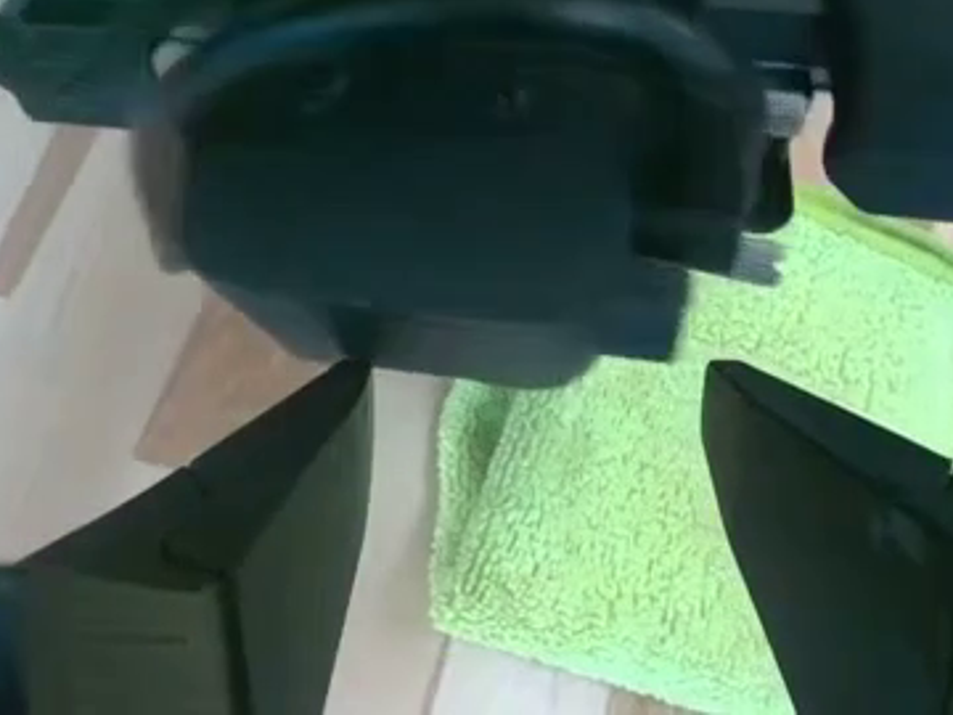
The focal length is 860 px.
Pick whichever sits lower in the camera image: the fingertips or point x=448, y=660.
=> Point x=448, y=660
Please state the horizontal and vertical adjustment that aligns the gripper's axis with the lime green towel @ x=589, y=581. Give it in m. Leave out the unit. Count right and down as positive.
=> [0.022, 0.099]
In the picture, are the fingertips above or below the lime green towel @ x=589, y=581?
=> Above
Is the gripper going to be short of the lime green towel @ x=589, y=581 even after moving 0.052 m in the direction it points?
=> Yes
